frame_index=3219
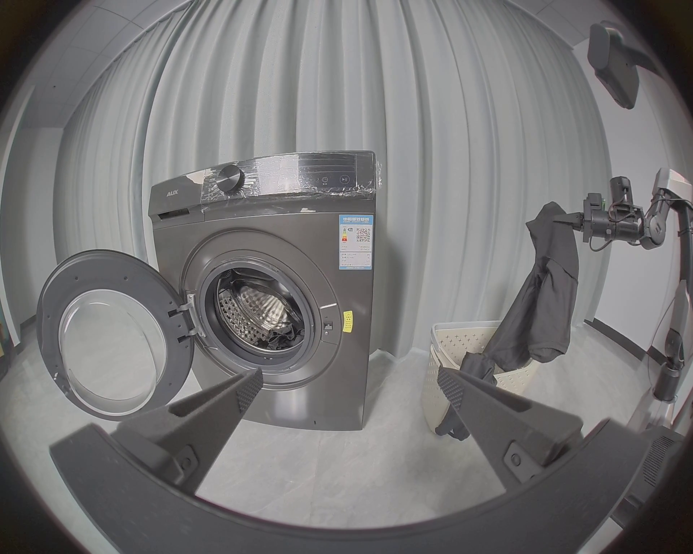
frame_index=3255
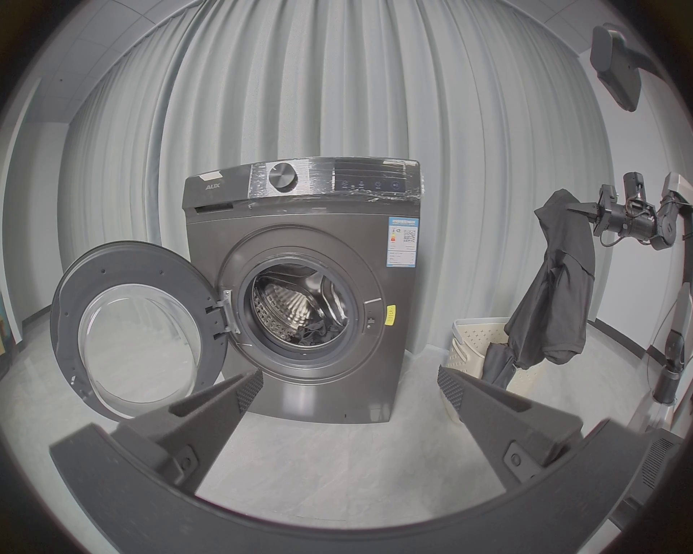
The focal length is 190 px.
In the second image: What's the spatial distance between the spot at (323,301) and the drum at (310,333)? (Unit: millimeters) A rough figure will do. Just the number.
180
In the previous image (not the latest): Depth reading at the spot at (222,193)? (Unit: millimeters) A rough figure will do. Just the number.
334
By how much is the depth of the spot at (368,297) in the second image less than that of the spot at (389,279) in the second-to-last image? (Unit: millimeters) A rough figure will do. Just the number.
451
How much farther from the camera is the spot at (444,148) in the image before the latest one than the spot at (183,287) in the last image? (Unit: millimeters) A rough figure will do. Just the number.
347
